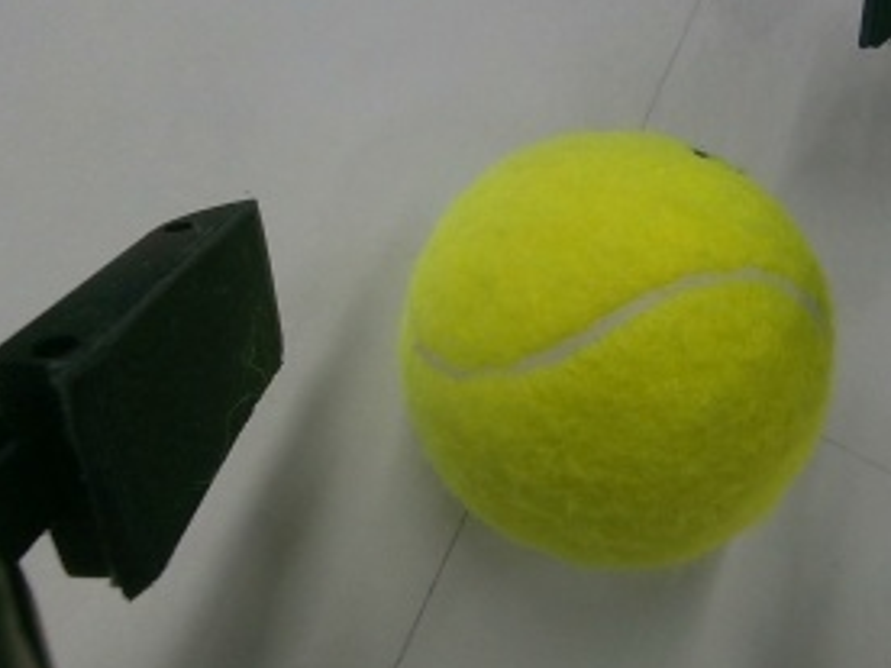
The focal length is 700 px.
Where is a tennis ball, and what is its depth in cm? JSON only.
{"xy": [618, 330], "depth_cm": 8.1}
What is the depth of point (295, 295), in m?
0.135
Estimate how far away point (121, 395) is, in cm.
6.4
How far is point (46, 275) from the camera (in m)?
0.124
